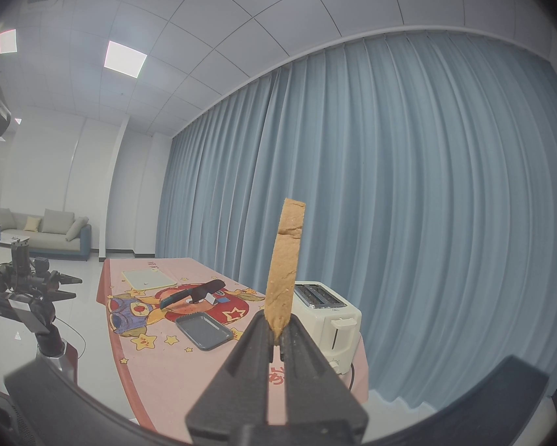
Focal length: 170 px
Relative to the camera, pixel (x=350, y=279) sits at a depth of 100 cm.
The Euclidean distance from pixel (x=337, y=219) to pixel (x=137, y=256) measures 414 cm.
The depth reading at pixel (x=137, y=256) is 308 cm.
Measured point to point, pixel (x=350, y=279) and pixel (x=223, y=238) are 128 cm apart.
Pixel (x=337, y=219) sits 104 cm from the camera.
